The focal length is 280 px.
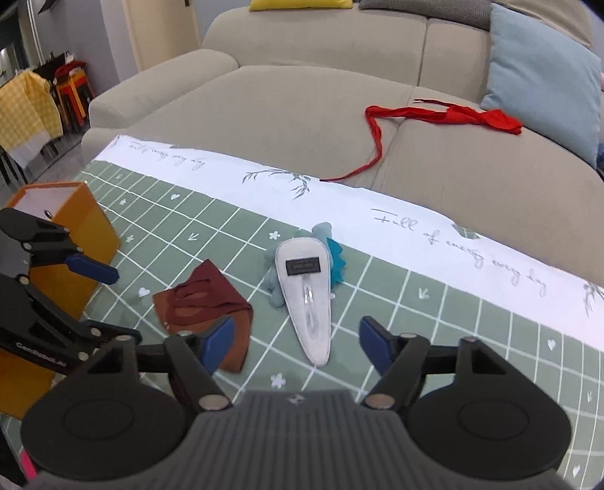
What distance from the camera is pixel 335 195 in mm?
393

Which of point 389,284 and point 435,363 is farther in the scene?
point 389,284

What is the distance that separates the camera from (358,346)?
25.4 cm

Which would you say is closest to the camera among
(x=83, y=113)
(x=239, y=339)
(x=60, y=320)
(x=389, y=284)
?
(x=60, y=320)

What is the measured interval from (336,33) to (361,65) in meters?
0.158

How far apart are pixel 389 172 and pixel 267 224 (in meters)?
0.232

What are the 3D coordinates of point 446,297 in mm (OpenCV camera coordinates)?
(164, 48, 280)

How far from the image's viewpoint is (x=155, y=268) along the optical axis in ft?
1.064

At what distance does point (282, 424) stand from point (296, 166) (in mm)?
454

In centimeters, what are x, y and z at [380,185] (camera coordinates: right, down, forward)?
(13.2, -10.9, 42.9)

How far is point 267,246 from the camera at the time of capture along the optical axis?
1.108 ft

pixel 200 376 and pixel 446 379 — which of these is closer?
pixel 200 376

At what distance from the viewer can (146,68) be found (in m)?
1.854

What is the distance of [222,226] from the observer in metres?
0.363

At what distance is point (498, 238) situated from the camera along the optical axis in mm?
345

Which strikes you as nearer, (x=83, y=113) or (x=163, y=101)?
(x=163, y=101)

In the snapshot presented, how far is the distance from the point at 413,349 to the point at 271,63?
1.176 m

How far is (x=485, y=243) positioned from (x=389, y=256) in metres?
0.152

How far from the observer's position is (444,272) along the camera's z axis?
0.983 ft

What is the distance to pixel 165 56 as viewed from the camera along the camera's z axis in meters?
1.973

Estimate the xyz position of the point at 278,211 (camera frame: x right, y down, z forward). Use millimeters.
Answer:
(-26, -57, 375)

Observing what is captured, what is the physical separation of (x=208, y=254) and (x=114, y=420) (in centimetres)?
30.3

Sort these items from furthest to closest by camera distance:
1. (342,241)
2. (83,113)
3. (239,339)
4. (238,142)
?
(83,113)
(238,142)
(342,241)
(239,339)
